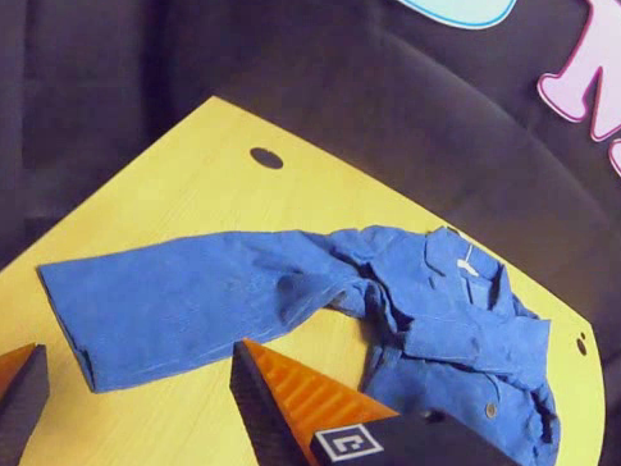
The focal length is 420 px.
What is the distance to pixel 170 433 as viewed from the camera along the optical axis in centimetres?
25.8

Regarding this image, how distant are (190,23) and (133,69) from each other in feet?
0.572

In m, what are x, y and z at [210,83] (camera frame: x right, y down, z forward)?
(-0.169, -0.314, 0.700)

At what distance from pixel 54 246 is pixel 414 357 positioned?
0.394 meters

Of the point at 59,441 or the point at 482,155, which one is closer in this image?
the point at 59,441

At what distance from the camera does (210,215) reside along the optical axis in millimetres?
472

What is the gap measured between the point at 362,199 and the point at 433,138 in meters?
0.187

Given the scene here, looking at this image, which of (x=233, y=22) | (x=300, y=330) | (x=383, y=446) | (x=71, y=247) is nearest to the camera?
(x=383, y=446)

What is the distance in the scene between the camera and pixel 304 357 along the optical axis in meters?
0.383

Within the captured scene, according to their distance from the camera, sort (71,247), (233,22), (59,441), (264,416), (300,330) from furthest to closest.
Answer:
(233,22), (300,330), (71,247), (59,441), (264,416)

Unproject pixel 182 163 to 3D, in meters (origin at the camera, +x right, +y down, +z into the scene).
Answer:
(-0.170, -0.108, 0.525)

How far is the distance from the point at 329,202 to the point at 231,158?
16.9 centimetres

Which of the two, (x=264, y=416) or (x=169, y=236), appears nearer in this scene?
(x=264, y=416)

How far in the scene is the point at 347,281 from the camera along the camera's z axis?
0.457 meters

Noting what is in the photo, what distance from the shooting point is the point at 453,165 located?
0.745 m

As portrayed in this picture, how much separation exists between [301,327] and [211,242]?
0.457 feet

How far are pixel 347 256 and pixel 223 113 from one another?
1.298ft

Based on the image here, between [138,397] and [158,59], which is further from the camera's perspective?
[158,59]

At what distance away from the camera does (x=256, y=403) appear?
0.388 feet

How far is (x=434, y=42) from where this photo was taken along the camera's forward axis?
23.40 inches

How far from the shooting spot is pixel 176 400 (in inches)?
11.09

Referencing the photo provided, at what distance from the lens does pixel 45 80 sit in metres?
0.587

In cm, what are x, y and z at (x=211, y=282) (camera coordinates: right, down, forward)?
(-9.4, 5.5, 38.9)
